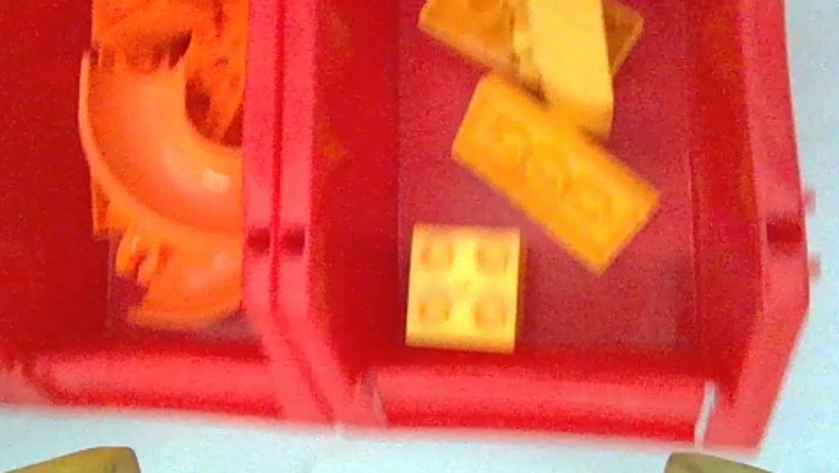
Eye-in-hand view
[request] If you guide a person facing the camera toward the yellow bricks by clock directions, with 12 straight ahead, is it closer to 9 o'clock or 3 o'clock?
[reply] 9 o'clock
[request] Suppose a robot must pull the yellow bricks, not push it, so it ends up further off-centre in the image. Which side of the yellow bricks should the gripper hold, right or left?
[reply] right
